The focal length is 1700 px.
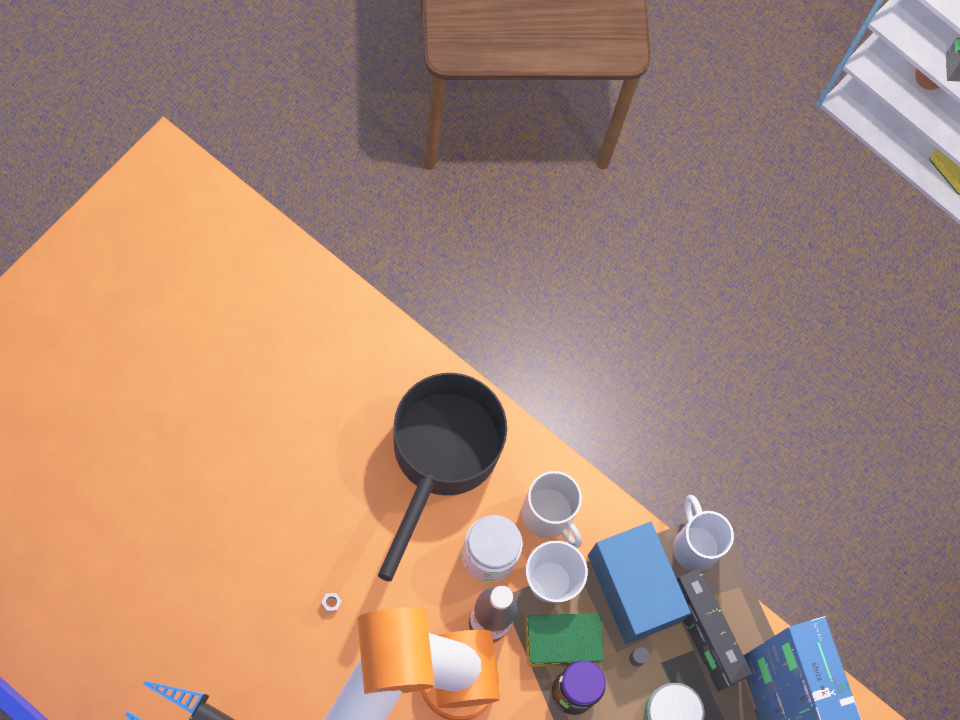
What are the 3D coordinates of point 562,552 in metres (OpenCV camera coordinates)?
(0.123, 0.286, 2.521)

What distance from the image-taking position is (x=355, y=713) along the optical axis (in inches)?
83.58

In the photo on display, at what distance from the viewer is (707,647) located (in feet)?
8.15

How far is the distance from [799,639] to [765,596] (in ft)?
3.96

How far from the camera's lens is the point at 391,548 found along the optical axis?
2.44 metres

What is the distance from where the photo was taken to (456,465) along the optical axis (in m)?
2.60

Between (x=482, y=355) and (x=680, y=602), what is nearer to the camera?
(x=680, y=602)

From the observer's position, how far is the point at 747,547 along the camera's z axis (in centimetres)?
347.8

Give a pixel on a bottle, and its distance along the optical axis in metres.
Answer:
[494, 611], 2.349 metres

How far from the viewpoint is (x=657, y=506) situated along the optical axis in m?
3.49

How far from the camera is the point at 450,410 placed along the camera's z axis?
262.6 centimetres

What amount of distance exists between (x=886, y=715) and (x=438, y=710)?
26.51 inches

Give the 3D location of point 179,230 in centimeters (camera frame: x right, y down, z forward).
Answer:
(-47.7, -20.5, 268.8)

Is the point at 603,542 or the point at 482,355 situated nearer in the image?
the point at 603,542

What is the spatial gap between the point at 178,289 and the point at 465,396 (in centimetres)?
48.1

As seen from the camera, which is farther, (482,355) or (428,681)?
(482,355)

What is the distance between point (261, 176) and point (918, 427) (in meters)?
1.50

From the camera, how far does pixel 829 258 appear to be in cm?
369.0

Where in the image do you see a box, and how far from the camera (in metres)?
(712, 633), 2.458 metres
